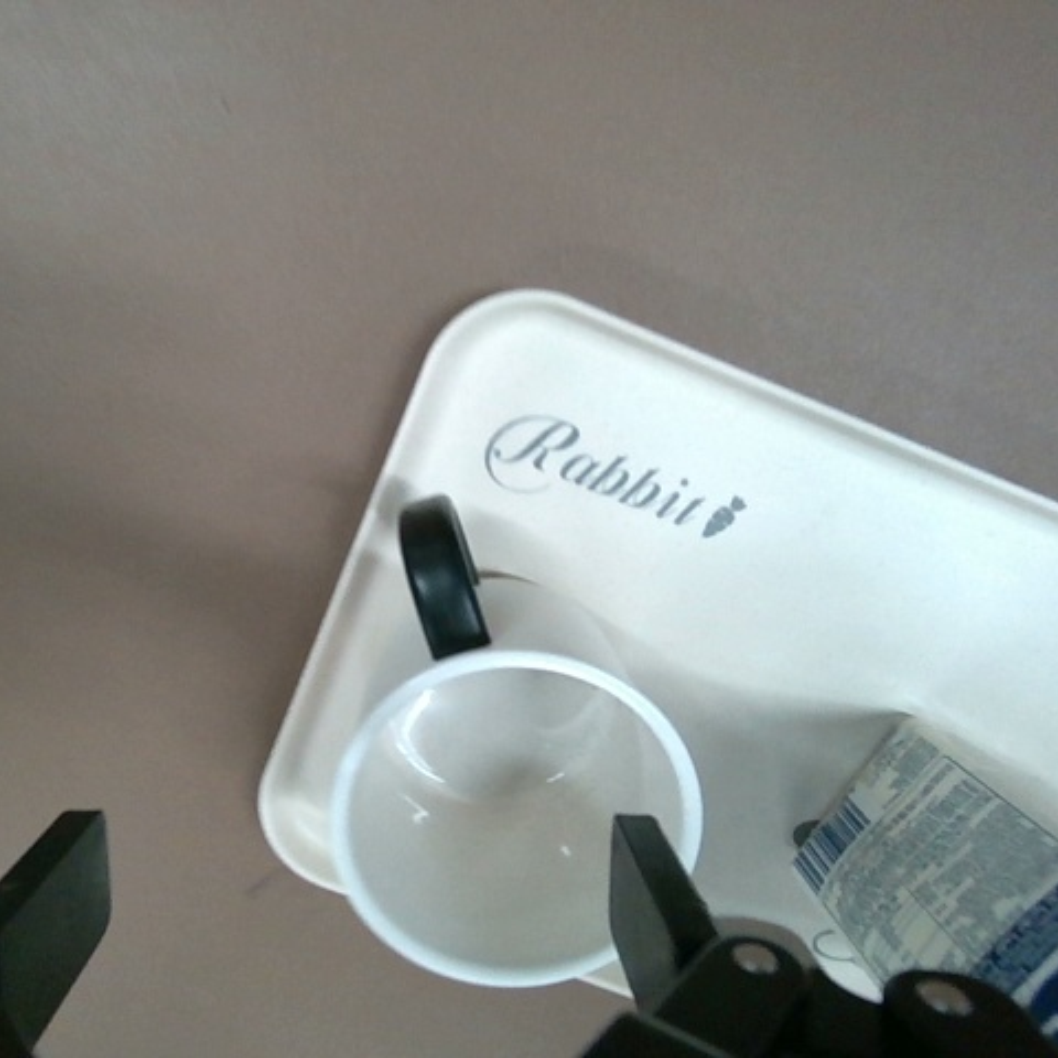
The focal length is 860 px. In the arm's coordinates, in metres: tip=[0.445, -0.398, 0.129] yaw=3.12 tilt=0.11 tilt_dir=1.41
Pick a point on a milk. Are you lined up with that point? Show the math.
Milk: at (957, 860)
Spot straight below the gripper: (375, 743)
Offset right in the picture ≈ 0.166 m
Offset up in the picture ≈ -0.050 m
Picture right, in the arm's axes = (cos(yaw), sin(yaw)) = (cos(3.12), sin(3.12)) = (-1.000, 0.022)
Picture up, in the arm's axes = (-sin(yaw), cos(yaw)) = (-0.022, -1.000)
Move = offset right · picture right + offset up · picture up = 0.166 · (-1.000, 0.022) + (-0.050) · (-0.022, -1.000) = (-0.165, 0.054) m
Target = tip + move = (0.445, -0.398) + (-0.165, 0.054) = (0.280, -0.344) m
Distance to move = √((-0.165)² + 0.054²) = 0.174 m
Lined up (within 0.02 m)? 0.174 ≥ 0.02, so no
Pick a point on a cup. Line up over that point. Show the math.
Cup: at (510, 823)
Spot straight below the gripper: (375, 743)
Offset right in the picture ≈ 0.041 m
Offset up in the picture ≈ -0.063 m
Picture right, in the arm's axes = (cos(yaw), sin(yaw)) = (cos(3.12), sin(3.12)) = (-1.000, 0.022)
Picture up, in the arm's axes = (-sin(yaw), cos(yaw)) = (-0.022, -1.000)
Move = offset right · picture right + offset up · picture up = 0.041 · (-1.000, 0.022) + (-0.063) · (-0.022, -1.000) = (-0.040, 0.064) m
Target = tip + move = (0.445, -0.398) + (-0.040, 0.064) = (0.405, -0.334) m
Distance to move = √((-0.040)² + 0.064²) = 0.075 m
Lined up before the move (within 0.02 m)? 0.075 ≥ 0.02, so no
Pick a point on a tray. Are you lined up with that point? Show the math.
Tray: at (847, 554)
Spot straight below the gripper: (375, 743)
Offset right in the picture ≈ 0.156 m
Offset up in the picture ≈ 0.028 m
Picture right, in the arm's axes = (cos(yaw), sin(yaw)) = (cos(3.12), sin(3.12)) = (-1.000, 0.022)
Picture up, in the arm's axes = (-sin(yaw), cos(yaw)) = (-0.022, -1.000)
Move = offset right · picture right + offset up · picture up = 0.156 · (-1.000, 0.022) + 0.028 · (-0.022, -1.000) = (-0.157, -0.025) m
Target = tip + move = (0.445, -0.398) + (-0.157, -0.025) = (0.288, -0.423) m
Distance to move = √((-0.157)² + (-0.025)²) = 0.159 m
Lined up (within 0.02 m)? 0.159 ≥ 0.02, so no
